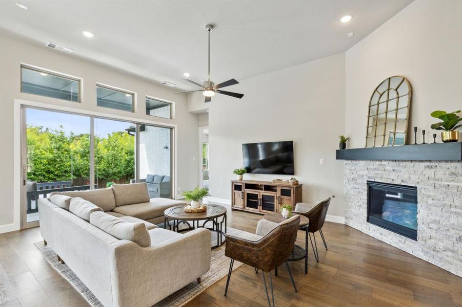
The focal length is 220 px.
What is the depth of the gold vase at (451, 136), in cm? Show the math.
Opposite edges: (441, 136), (458, 136)
Physical size ≈ 21.6 cm
Apparent size = 458 - 441 = 17 px
Distance from the camera = focal length * physical size / apparent size = 220 * 21.6 / 17 = 279.5 cm
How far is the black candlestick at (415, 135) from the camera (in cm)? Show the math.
Opposite edges: (415, 126), (415, 144)
Physical size ≈ 25.5 cm
Apparent size = 144 - 126 = 18 px
Distance from the camera = focal length * physical size / apparent size = 220 * 25.5 / 18 = 311.7 cm
